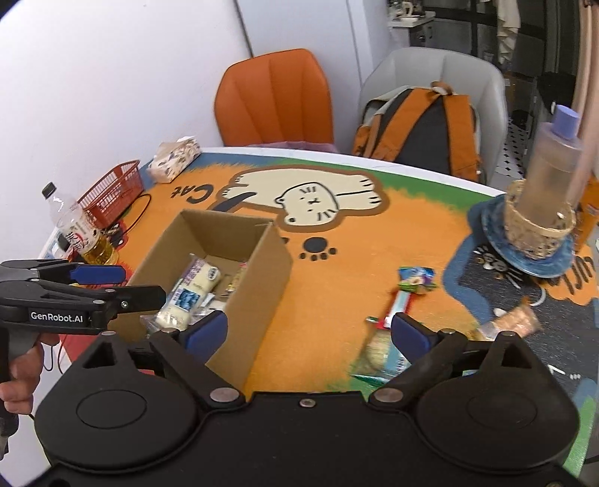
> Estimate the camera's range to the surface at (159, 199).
612 mm
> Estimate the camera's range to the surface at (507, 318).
252 mm
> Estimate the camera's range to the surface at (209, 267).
365 mm
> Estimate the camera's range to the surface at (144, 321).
293 mm
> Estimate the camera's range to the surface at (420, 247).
373 mm
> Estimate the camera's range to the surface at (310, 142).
1098 mm
